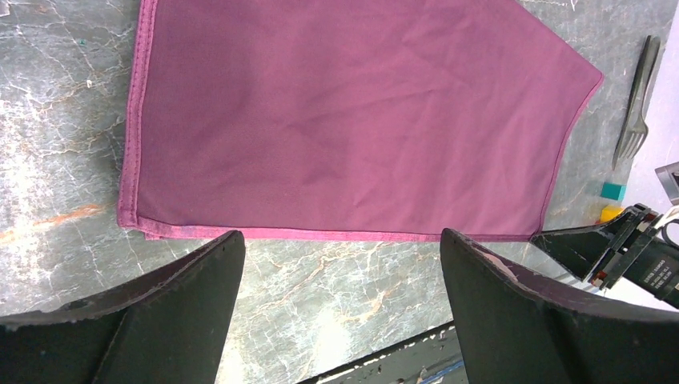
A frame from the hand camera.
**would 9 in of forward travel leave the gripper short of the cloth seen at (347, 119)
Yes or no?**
No

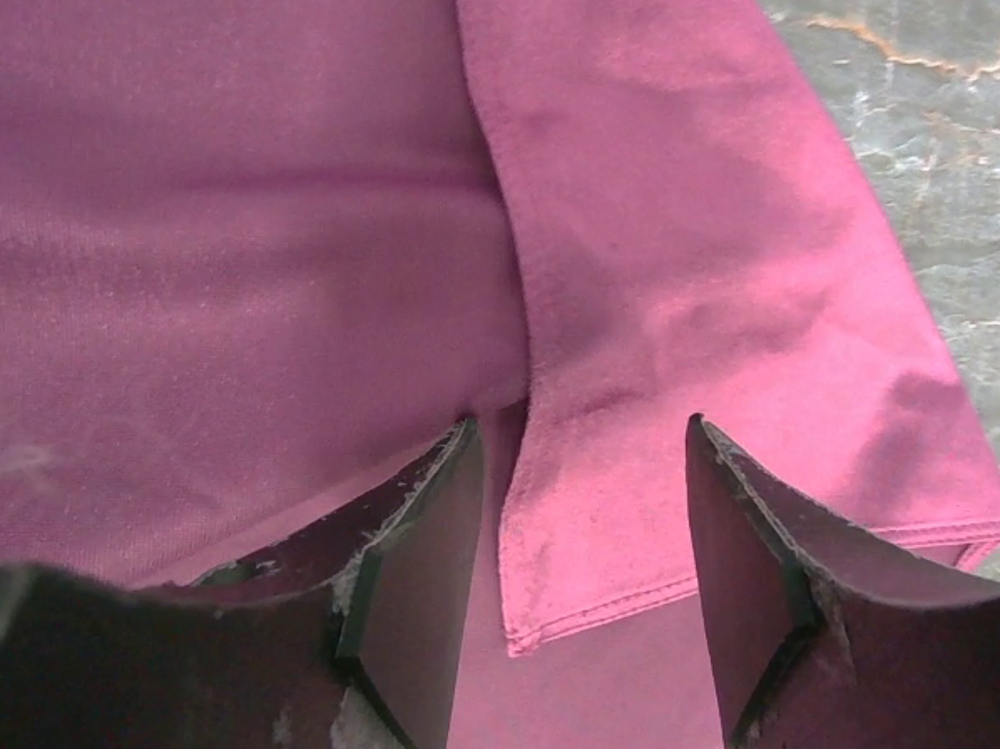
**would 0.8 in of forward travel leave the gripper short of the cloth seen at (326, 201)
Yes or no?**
Yes

